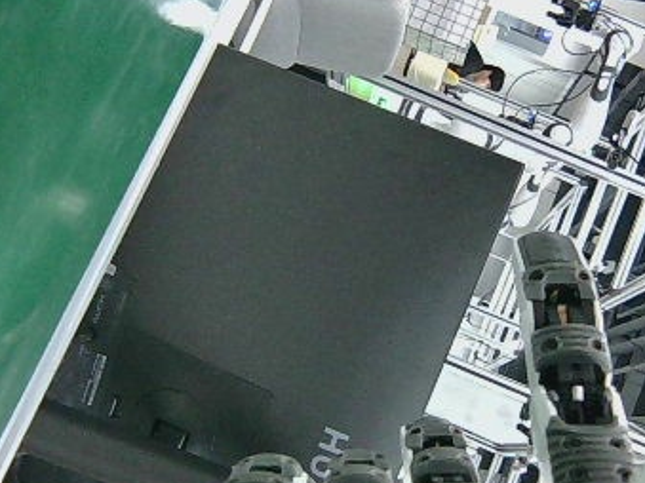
Operator: Determine whether the spot at (278,472) is positioned farther from the camera than the spot at (160,324). Yes or no?
Robot: No.
Operator: how far away is the spot at (404,154) from the camera in this shot
(Unit: inches)
Robot: 23.2 in.
Operator: Tell me how far into the scene the spot at (569,463) sits, measured from the camera. (Unit: inches)
Robot: 6.8 in.
Operator: For this image, determine the depth of the spot at (579,293). (Unit: inches)
Robot: 7.8 in.
Operator: If I'm looking through this camera, how far away is the spot at (389,2) in inches?
Robot: 79.4 in.
Operator: From this vantage point, how far off is the spot at (358,35) in inches?
Robot: 85.5 in.
